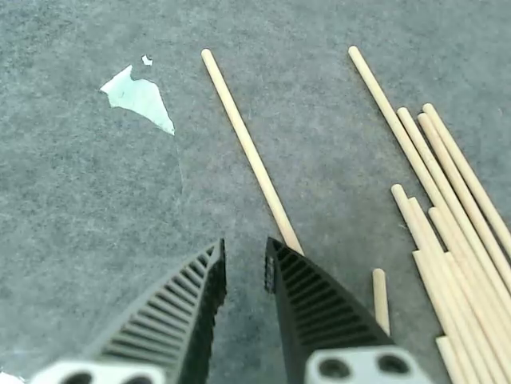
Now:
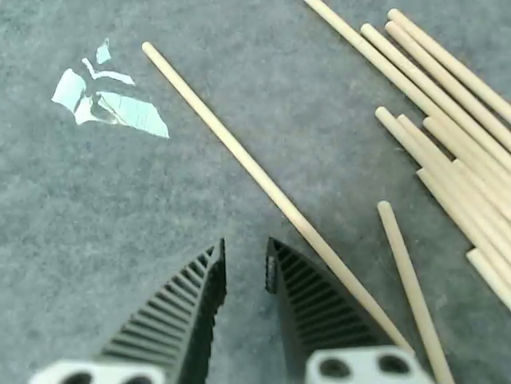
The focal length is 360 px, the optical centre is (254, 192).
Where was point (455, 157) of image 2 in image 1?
[448, 249]
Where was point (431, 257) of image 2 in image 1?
[406, 332]
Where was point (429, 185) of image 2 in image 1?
[420, 266]
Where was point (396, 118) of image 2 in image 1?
[408, 198]
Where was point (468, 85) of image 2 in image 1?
[472, 191]
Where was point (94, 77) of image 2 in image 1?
[146, 62]
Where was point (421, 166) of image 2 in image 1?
[417, 248]
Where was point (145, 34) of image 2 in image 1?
[206, 40]
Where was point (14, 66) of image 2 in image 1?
[68, 20]
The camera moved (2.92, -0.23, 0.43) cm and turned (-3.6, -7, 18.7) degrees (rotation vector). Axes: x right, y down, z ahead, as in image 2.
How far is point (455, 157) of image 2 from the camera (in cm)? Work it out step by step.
Same point in image 1: (448, 249)
Lens distortion: small
Without the rotation = (448, 249) rotated by (3.6, 7, -18.7) degrees = (513, 152)
Disparity in x = 513 − 455 = 58 px
Pixels from centre = 513 − 254 = 259 px
Depth = (focal length × move right − pixels from centre × move ahead) / disparity = (360 × 2.92 − 259 × 0.43) / 58 = (1051.2 − 111.37) / 58 = 939.83 / 58 = 16.2 cm
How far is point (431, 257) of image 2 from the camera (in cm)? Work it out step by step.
Same point in image 1: (406, 332)
Lens distortion: small
Without the rotation = (406, 332) rotated by (3.6, 7, -18.7) degrees = (493, 250)
Disparity in x = 493 − 431 = 62 px
Pixels from centre = 493 − 254 = 239 px
Depth = (focal length × move right − pixels from centre × move ahead) / disparity = (360 × 2.92 − 239 × 0.43) / 62 = (1051.2 − 102.77) / 62 = 948.43 / 62 = 15.3 cm
